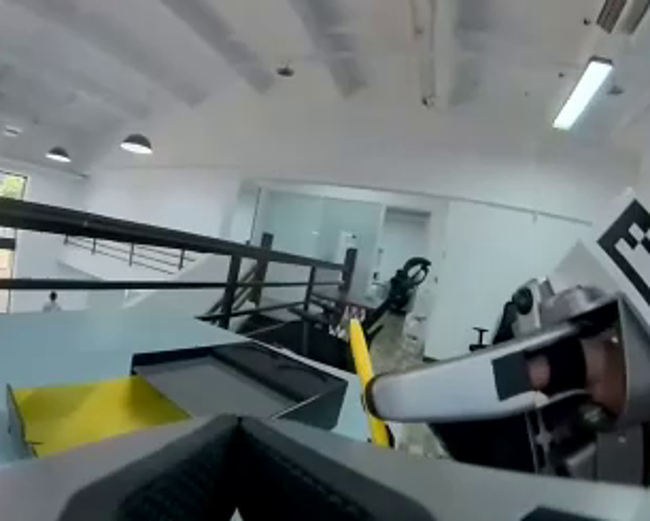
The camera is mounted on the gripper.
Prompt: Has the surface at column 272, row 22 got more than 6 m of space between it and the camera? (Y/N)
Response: N

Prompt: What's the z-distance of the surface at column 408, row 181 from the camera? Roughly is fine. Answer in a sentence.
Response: The camera is separated from the surface at column 408, row 181 by 4.7 m.

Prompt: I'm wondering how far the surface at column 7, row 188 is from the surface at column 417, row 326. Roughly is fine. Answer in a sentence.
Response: The real-world distance between the surface at column 417, row 326 and the surface at column 7, row 188 is approximately 7.8 m.

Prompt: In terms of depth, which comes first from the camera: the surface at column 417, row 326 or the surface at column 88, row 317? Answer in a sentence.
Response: Out of the surface at column 417, row 326 and the surface at column 88, row 317, closest to the camera is the surface at column 88, row 317.

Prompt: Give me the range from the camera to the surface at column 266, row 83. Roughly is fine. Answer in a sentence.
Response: Relative to the camera, the surface at column 266, row 83 sits at a depth of 4.7 m.

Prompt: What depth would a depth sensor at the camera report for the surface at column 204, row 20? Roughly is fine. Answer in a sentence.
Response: From the lens, the surface at column 204, row 20 is about 3.3 m away.

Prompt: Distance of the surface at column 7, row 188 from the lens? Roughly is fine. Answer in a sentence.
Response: The estimated depth of the surface at column 7, row 188 from the camera is 4.1 m.

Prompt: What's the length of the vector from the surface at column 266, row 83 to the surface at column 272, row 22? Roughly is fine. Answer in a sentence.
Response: The distance from the surface at column 266, row 83 to the surface at column 272, row 22 is 1.4 m.

